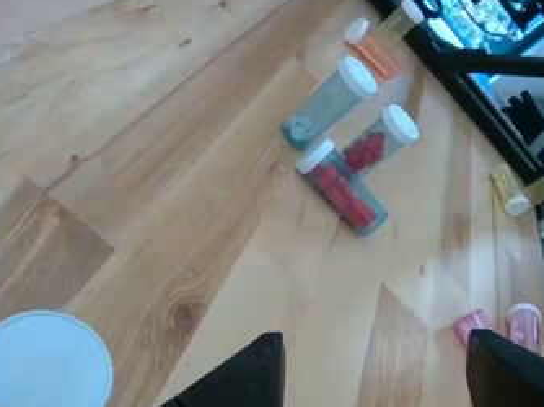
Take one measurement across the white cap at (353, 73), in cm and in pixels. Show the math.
True size ≈ 2.6 cm
Edge pixels: (341, 61), (373, 93)
Size in pixels = √((373 - 341)² + (93 - 61)²) = 45 px
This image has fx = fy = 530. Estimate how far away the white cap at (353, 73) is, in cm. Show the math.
Distance = focal length × true size / size in pixels = 530 × 2.6 / 45 = 30.6 cm
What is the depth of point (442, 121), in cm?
60.5
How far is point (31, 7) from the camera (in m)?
0.235
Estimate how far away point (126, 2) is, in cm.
28.7
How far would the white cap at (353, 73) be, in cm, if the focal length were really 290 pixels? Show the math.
Distance = focal length × true size / size in pixels = 290 × 2.6 / 45 = 16.8 cm
